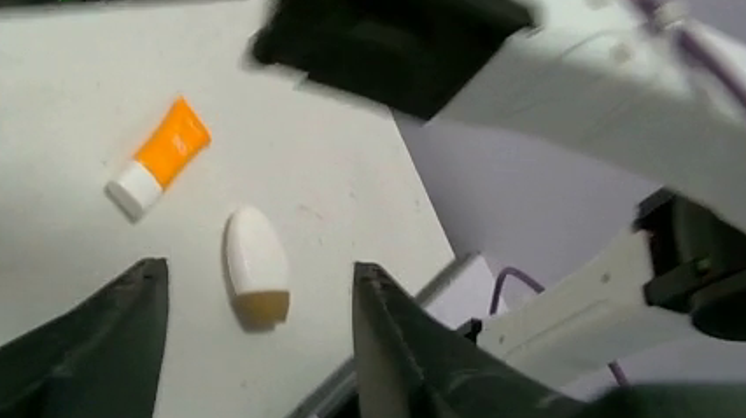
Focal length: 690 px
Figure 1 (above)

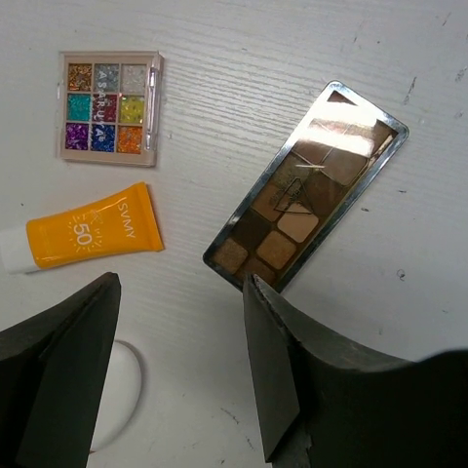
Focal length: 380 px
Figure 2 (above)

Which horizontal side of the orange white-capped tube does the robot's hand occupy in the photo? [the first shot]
Right.
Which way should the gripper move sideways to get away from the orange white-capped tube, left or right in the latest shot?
Right.
